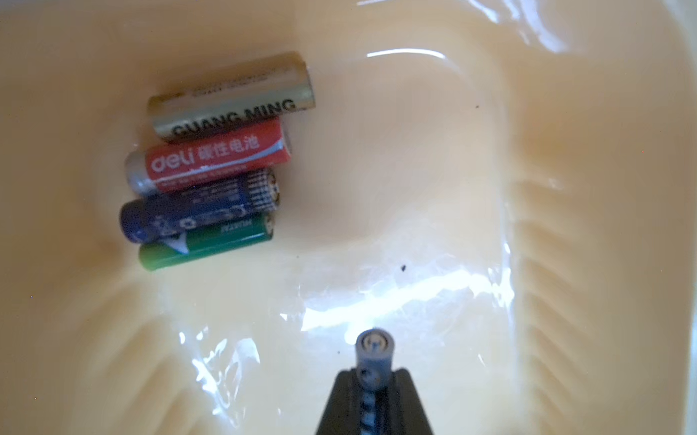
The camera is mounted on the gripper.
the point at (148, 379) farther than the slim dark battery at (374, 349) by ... 0.042 metres
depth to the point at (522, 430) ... 0.169 metres
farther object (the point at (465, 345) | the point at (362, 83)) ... the point at (465, 345)
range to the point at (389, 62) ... 0.110 metres
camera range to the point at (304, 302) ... 0.138 metres
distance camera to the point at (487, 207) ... 0.130 metres
